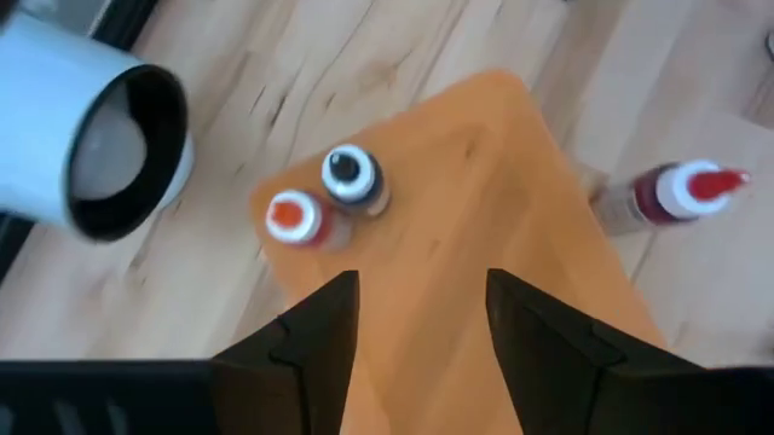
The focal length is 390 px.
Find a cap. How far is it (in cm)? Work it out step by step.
Location: (294, 213)
Edge pixels: (266, 216), (321, 216)
Span in the image = 321 − 266 = 55 px
Physical span ≈ 2.9 cm
Depth = focal length × physical span ÷ span in the image = 390 × 2.9 ÷ 55 = 20.6 cm
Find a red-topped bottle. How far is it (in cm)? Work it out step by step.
Location: (681, 192)
Edge pixels: (665, 164), (676, 222)
Span in the image = √((676 − 665)² + (222 − 164)²) = 59 px
Physical span ≈ 3.2 cm
Depth = focal length × physical span ÷ span in the image = 390 × 3.2 ÷ 59 = 21.2 cm
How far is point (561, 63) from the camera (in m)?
0.307
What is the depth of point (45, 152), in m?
0.179
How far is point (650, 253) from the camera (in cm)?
28.5
